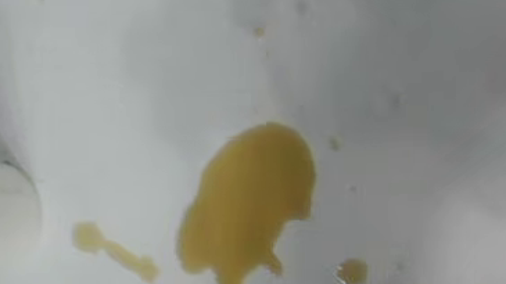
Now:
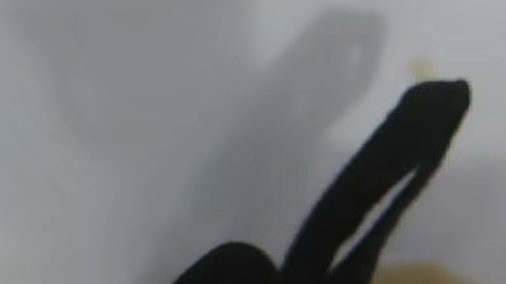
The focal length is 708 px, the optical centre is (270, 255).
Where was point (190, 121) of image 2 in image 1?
[149, 77]
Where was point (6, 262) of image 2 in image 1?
[88, 164]
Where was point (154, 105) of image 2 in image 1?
[133, 74]
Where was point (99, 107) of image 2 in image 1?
[112, 80]
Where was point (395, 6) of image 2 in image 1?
out of view
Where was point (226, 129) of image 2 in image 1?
[164, 77]
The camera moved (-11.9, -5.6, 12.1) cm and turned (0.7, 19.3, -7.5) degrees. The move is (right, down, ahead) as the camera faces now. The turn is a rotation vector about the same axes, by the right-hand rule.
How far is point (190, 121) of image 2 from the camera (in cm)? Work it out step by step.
Same point in image 1: (149, 77)
Lens distortion: small
With the camera's turn undone = (149, 77) rotated by (-0.7, -19.3, 7.5) degrees = (-92, 33)
Shift in x = -92 - 190 = -282 px
Pixels from centre = -92 - 270 = -362 px
Depth = (focal length * move right - pixels from centre * move ahead) / shift = (708 * (-11.9) - (-362) * 12.1) / (-282) = (-8425.2 - (-4380.2)) / (-282) = -4045 / (-282) = 14.3 cm
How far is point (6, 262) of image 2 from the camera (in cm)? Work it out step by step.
Same point in image 1: (88, 164)
Lens distortion: small
With the camera's turn undone = (88, 164) rotated by (-0.7, -19.3, 7.5) degrees = (-185, 115)
Shift in x = -185 - 6 = -191 px
Pixels from centre = -185 - 270 = -455 px
Depth = (focal length * move right - pixels from centre * move ahead) / shift = (708 * (-11.9) - (-455) * 12.1) / (-191) = (-8425.2 - (-5505.5)) / (-191) = -2919.7 / (-191) = 15.3 cm
